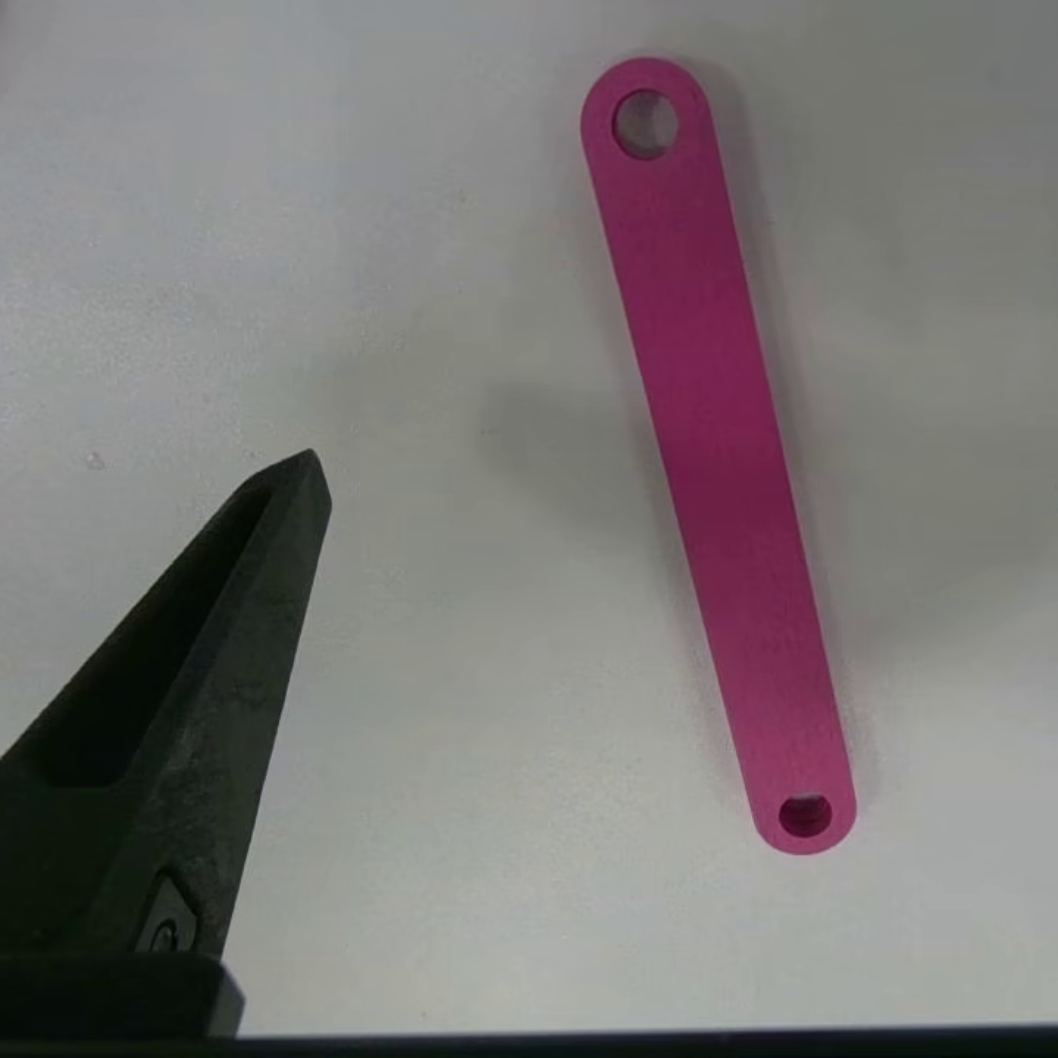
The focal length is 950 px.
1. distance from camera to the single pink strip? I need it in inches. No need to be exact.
6 in
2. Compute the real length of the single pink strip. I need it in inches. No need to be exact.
5 in
